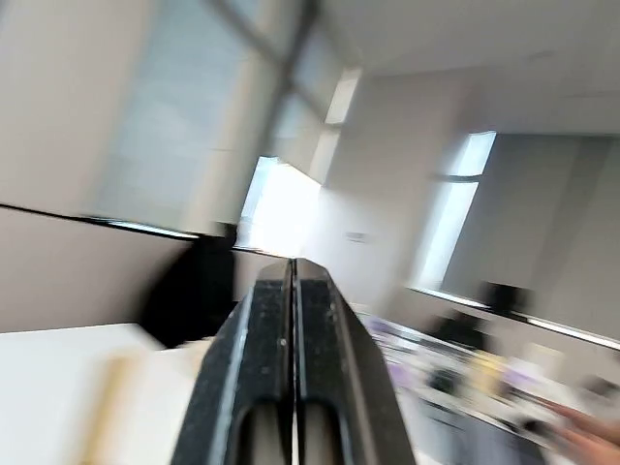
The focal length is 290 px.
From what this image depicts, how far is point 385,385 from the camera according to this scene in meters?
0.06

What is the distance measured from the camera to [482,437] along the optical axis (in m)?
0.74

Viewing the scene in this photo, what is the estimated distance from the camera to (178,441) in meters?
0.05

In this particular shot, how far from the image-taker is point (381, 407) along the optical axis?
2.18 inches

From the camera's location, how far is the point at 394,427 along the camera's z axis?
0.173ft

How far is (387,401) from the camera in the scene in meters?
0.06

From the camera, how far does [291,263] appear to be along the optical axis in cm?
8.7

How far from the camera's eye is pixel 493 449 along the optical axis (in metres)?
0.70

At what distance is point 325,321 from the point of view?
0.06 metres
